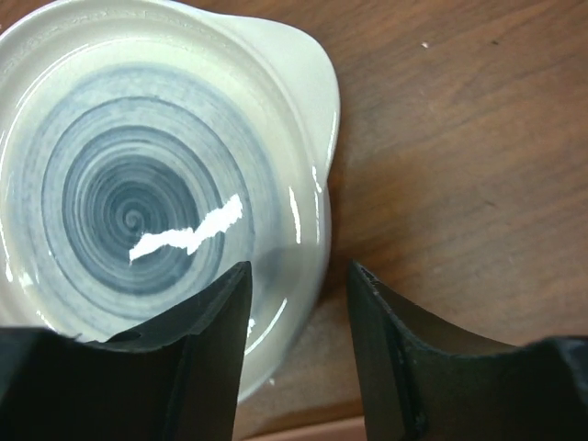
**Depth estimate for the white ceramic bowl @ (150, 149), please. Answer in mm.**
162mm

